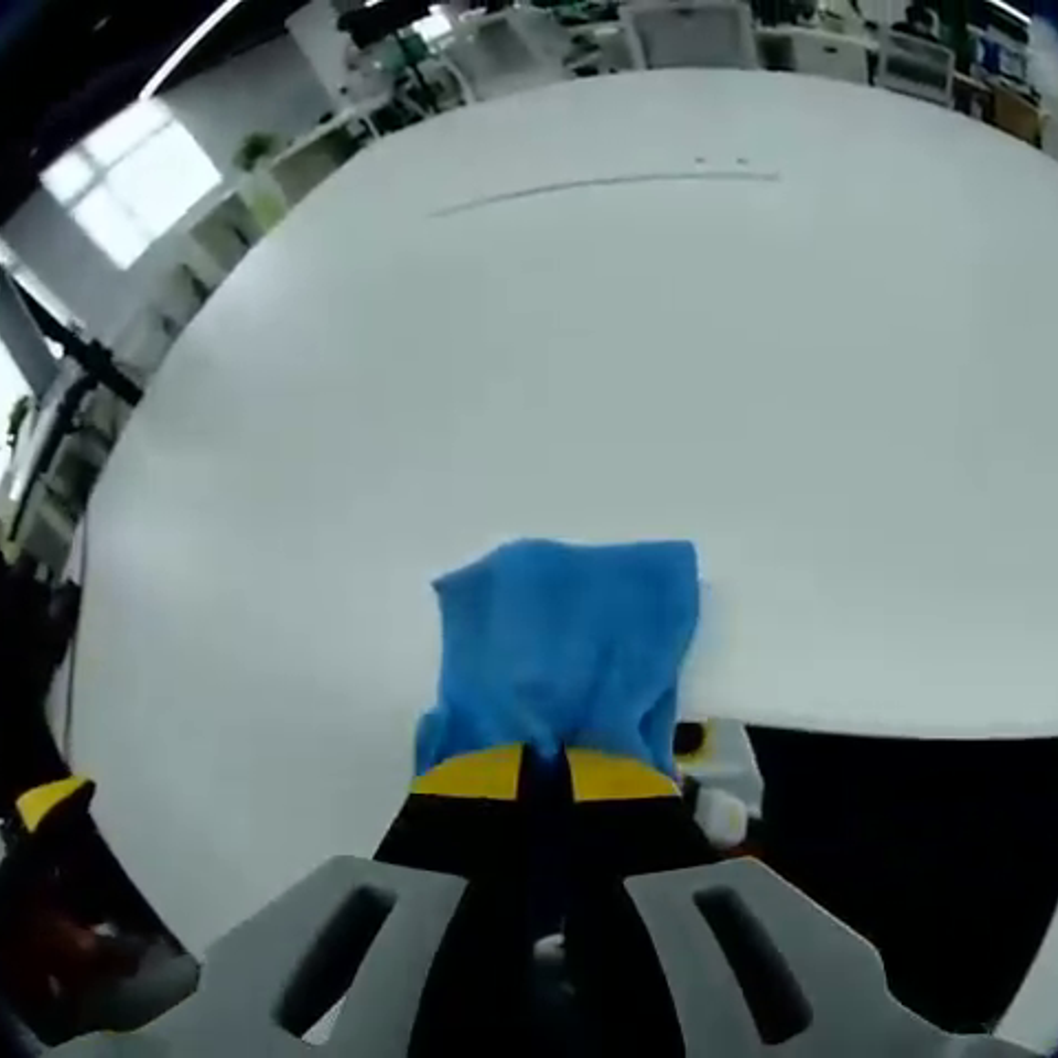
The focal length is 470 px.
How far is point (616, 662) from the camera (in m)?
0.110
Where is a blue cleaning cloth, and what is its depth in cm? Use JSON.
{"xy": [567, 638], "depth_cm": 11.2}
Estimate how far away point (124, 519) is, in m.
0.334
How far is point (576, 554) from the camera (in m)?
0.122
